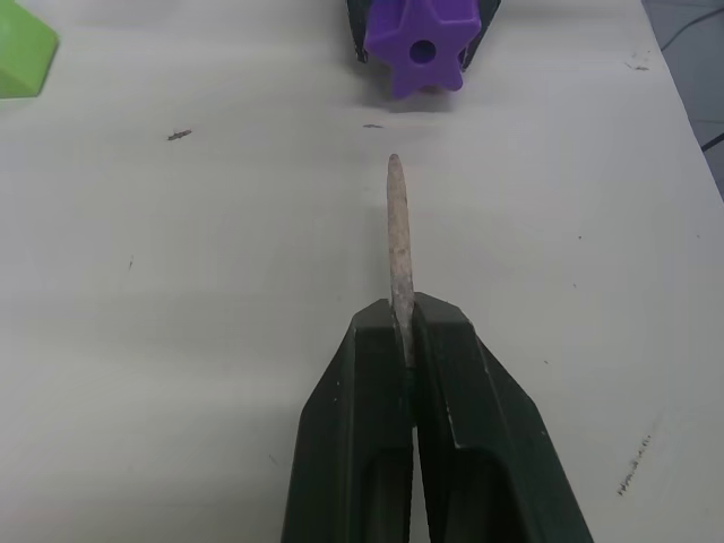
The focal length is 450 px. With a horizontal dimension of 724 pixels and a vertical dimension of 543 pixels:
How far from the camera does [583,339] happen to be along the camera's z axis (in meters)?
0.11

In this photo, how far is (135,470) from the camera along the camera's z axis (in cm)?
9.6

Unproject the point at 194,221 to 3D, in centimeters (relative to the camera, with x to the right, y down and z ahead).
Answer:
(-4.8, -1.4, 12.6)

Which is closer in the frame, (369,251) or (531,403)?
(531,403)

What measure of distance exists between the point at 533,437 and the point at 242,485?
2.53 inches

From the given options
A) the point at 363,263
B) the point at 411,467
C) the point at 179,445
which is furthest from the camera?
the point at 363,263

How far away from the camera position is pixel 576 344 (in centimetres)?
10.9

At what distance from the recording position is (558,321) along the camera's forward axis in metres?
0.11

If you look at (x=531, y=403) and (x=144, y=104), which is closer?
(x=531, y=403)

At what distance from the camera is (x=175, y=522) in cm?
9.2

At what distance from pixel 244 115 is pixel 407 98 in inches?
2.11

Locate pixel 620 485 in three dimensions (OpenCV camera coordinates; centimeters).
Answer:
(5.6, 4.7, 9.5)

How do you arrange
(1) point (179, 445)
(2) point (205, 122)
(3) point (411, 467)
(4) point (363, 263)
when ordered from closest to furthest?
1. (3) point (411, 467)
2. (1) point (179, 445)
3. (4) point (363, 263)
4. (2) point (205, 122)

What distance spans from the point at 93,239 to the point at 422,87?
112mm

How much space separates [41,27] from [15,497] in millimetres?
152

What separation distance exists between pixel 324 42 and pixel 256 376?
0.397 ft

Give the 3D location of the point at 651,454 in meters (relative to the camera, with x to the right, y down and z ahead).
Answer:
(0.064, 0.041, 0.098)

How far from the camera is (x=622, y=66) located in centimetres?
15.5

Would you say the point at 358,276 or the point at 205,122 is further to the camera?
the point at 205,122

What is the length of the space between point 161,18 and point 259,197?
9.8 centimetres

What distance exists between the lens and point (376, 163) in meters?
0.14

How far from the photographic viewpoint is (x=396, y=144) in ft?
0.45

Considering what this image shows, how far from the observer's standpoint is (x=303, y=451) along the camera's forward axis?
0.06 metres
